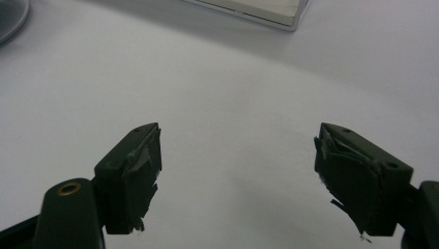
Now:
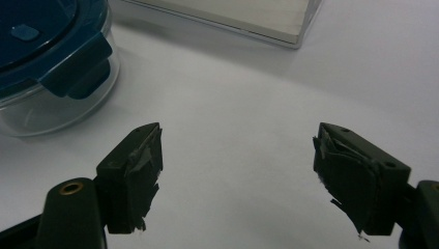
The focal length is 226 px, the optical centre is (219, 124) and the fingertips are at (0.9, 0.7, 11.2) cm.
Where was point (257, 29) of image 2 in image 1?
[251, 10]
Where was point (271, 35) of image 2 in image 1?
[266, 17]
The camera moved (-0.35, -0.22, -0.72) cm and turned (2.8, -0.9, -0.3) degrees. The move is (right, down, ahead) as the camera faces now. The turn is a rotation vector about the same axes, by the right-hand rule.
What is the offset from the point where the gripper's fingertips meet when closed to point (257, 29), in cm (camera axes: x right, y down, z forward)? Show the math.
In image 1: (251, 10)
Lens distortion: small
With the camera's turn undone = (251, 10) rotated by (-2.8, 0.9, 0.3) degrees = (254, 23)
Disparity in y = 23 - 29 = -6 px, too small to triangulate
Depth by eye ≈ 23.4 cm
Right of the camera = (x - centre x) · depth / focal length = (257 - 219) · 23.4 / 226 = 3.9 cm
Down from the camera = (y - centre y) · depth / focal length = (29 - 124) · 23.4 / 226 = -9.8 cm
Offset = (right, down, depth) - fingertips = (3.9, -9.8, 23.4) - (0.9, 0.7, 11.2) = (3.0, -10.5, 12.2) cm
Between the fingers? no
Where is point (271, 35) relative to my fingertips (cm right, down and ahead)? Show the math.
In image 1: (266, 17)
Lens distortion: small
With the camera's turn undone = (266, 17) rotated by (-2.8, 0.9, 0.3) degrees = (269, 30)
Disparity in y = 30 - 35 = -5 px, too small to triangulate
Depth by eye ≈ 23.1 cm
Right of the camera = (x - centre x) · depth / focal length = (271 - 219) · 23.1 / 226 = 5.3 cm
Down from the camera = (y - centre y) · depth / focal length = (35 - 124) · 23.1 / 226 = -9.1 cm
Offset = (right, down, depth) - fingertips = (5.3, -9.1, 23.1) - (0.9, 0.7, 11.2) = (4.4, -9.8, 11.9) cm
Between the fingers? no
